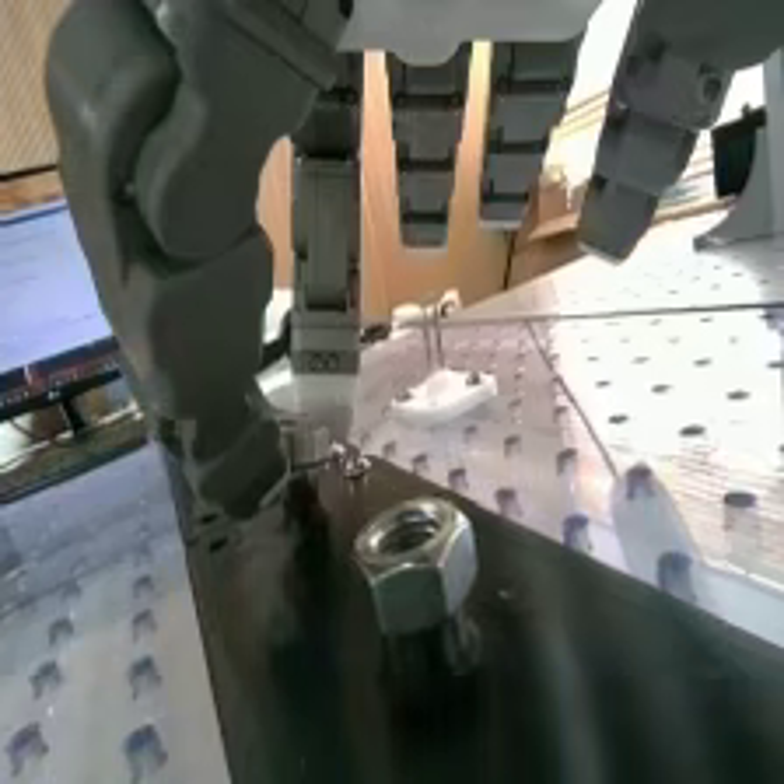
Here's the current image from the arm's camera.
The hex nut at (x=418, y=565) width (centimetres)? 1.8
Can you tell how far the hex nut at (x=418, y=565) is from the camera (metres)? 0.072
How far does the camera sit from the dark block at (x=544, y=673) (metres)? 0.073
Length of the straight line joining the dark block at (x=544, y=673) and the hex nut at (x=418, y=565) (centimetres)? 2.3
